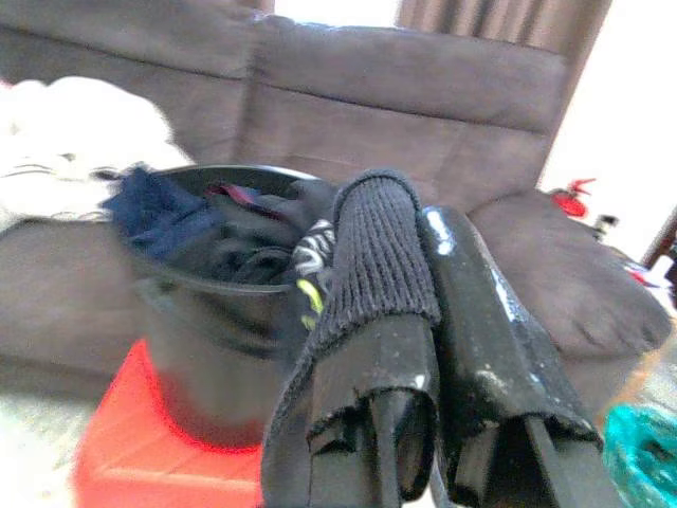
Depth-wise, how much farther is the spot at pixel (x=156, y=433) than the knitted dark cloth at (x=365, y=275)?
[1] 70.3 centimetres
[2] 34.5 centimetres
[3] 49.2 centimetres
[4] 24.2 centimetres
-> [3] 49.2 centimetres
Depth-wise, how much farther is the spot at pixel (x=569, y=221) than the spot at pixel (x=199, y=210)?
[1] 37.7 centimetres
[2] 58.8 centimetres
-> [2] 58.8 centimetres
Depth-wise, how much farther is the spot at pixel (x=85, y=162) than the spot at pixel (x=332, y=302)?
[1] 50.1 centimetres
[2] 76.5 centimetres
-> [2] 76.5 centimetres
Kindly provide the distance between the knitted dark cloth at (x=365, y=275) and the spot at pixel (x=569, y=221).
[1] 116.9 centimetres
[2] 59.2 centimetres
-> [1] 116.9 centimetres
distance from camera to the spot at pixel (x=544, y=343)?
[1] 15.2 centimetres
[2] 9.7 centimetres
[3] 6.1 centimetres
-> [3] 6.1 centimetres
Estimate the camera's range to the spot at pixel (x=563, y=310).
[1] 81.4 centimetres
[2] 40.9 centimetres
-> [1] 81.4 centimetres
How far from the spot at pixel (x=156, y=433) is the spot at pixel (x=563, y=310)?
[1] 119.9 centimetres
[2] 43.1 centimetres
[3] 25.8 centimetres
[4] 71.9 centimetres
-> [4] 71.9 centimetres
